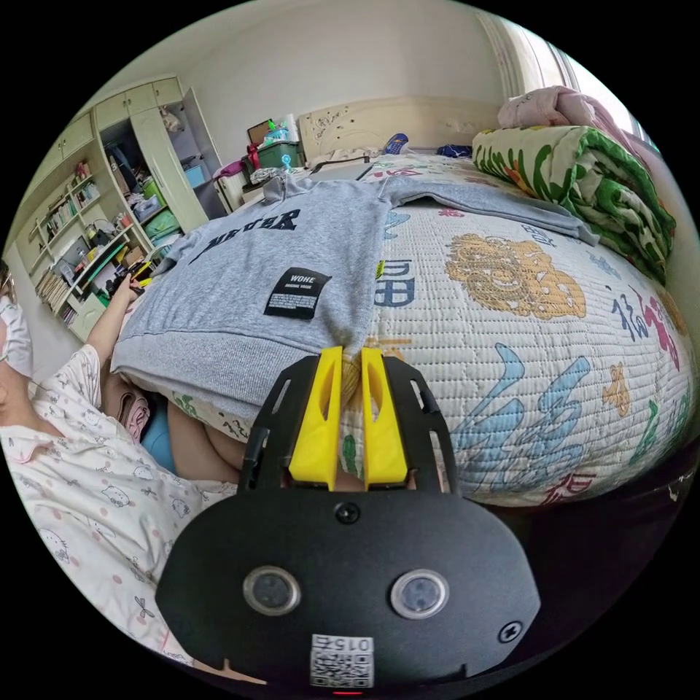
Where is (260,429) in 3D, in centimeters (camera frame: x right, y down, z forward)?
(-3.4, 2.9, 7.2)

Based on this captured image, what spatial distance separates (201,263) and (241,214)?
0.370 m

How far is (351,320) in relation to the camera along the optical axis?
0.225m

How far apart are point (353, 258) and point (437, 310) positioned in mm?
151

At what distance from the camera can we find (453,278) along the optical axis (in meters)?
0.245

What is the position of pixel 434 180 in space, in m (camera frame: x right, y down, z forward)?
(0.303, -0.621, 0.549)

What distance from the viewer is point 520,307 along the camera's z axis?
199 millimetres

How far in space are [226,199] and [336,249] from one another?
2.849m

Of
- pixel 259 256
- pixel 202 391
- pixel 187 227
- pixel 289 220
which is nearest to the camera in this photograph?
pixel 202 391

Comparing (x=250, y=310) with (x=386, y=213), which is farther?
(x=386, y=213)

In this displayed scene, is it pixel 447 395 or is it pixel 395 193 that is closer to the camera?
pixel 447 395

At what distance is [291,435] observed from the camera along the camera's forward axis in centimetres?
7.0

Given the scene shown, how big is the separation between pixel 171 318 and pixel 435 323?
1.451 feet

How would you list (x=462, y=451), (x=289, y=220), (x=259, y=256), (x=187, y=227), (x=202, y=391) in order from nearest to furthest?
(x=462, y=451)
(x=202, y=391)
(x=259, y=256)
(x=289, y=220)
(x=187, y=227)

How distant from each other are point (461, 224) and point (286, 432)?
1.476 ft

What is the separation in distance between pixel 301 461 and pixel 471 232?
428 millimetres

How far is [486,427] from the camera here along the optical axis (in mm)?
163

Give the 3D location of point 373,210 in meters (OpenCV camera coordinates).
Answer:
(0.052, -0.314, 0.389)

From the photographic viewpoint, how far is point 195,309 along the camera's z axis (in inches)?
11.56

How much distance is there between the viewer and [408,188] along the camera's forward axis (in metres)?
0.403

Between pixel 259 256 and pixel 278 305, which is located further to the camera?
pixel 259 256

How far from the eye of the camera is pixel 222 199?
1.936m

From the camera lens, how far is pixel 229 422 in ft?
0.962
